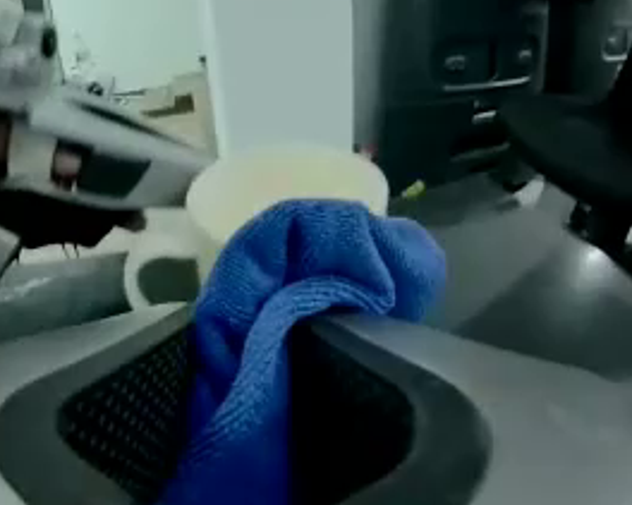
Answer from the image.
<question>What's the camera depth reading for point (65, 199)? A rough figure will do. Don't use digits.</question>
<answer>fifteen centimetres</answer>
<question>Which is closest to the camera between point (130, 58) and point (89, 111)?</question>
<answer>point (89, 111)</answer>
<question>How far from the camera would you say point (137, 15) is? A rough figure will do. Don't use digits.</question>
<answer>two hundred eighty-nine centimetres</answer>
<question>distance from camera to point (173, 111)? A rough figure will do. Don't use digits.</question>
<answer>two hundred ninety-seven centimetres</answer>
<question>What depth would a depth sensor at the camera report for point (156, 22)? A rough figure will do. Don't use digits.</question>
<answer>three hundred two centimetres</answer>
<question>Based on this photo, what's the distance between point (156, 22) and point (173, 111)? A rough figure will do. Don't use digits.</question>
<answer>one hundred sixteen centimetres</answer>
